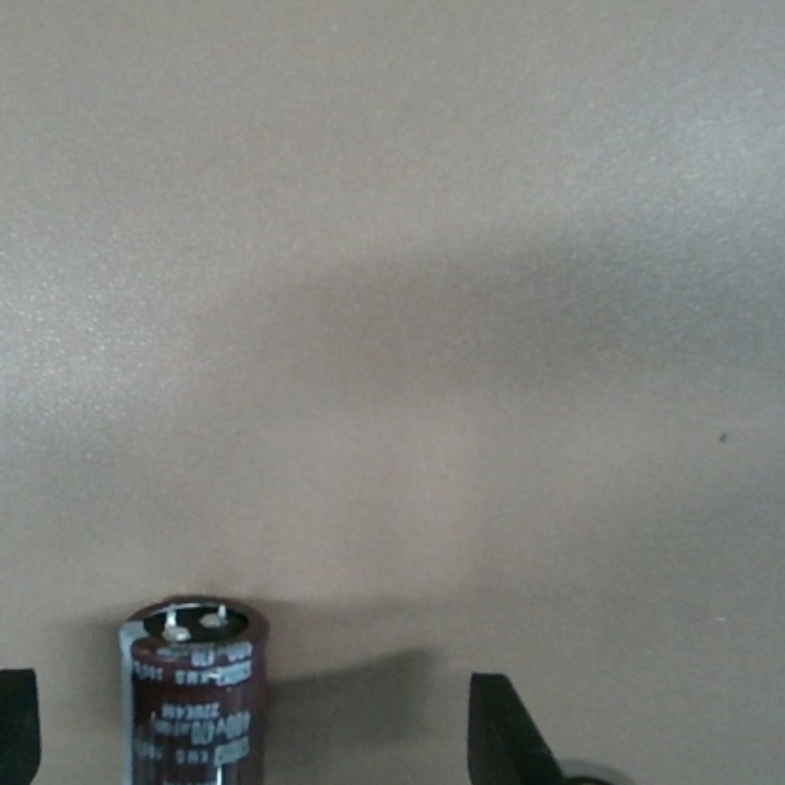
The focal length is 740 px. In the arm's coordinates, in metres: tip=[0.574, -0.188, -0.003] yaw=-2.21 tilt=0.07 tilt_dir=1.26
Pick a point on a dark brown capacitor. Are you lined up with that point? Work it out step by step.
Dark brown capacitor: at (197, 740)
Going straight down, the gripper lands at: (253, 712)
Offset right in the image: about -0.008 m
Offset up in the image: about 0.007 m (measured parallel to the ground, though from here the point appears below the landing spot)
Image right, in the arm's axes = (cos(yaw), sin(yaw)) = (cos(-2.21), sin(-2.21)) = (-0.597, -0.803)
Image up, in the arm's axes = (-sin(yaw), cos(yaw)) = (0.803, -0.597)
Move = offset right * image right + offset up * image up = -0.008 * (-0.597, -0.803) + 0.007 * (0.803, -0.597) = (0.010, 0.002) m
Target = tip + move = (0.574, -0.188) + (0.010, 0.002) = (0.584, -0.186) m
Distance to move = sqrt(0.010^2 + 0.002^2) = 0.010 m
Lined up (within 0.02 m)? 0.010 < 0.02, so yes
